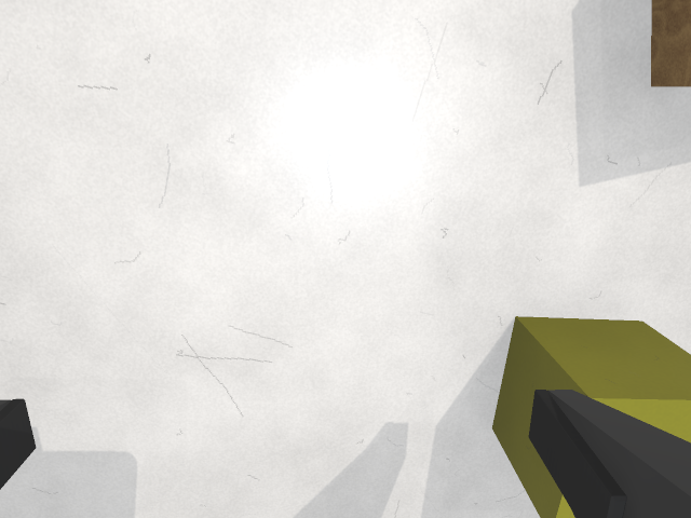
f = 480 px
I want to know how far the block at 595,370 is from point 460,355. Use metres. A rough figure will do.
0.04 m
What distance is point 452,476 from the camera at (metres)? A rough figure will do.
0.16 m
Camera distance of the block at 595,370 (metres)? A rough figure will do.
0.11 m
